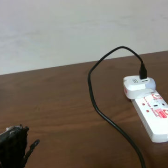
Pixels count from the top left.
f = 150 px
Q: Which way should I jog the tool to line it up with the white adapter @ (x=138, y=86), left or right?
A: I'm going with right.
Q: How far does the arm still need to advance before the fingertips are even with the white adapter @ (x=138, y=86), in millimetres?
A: I'd say 233 mm.
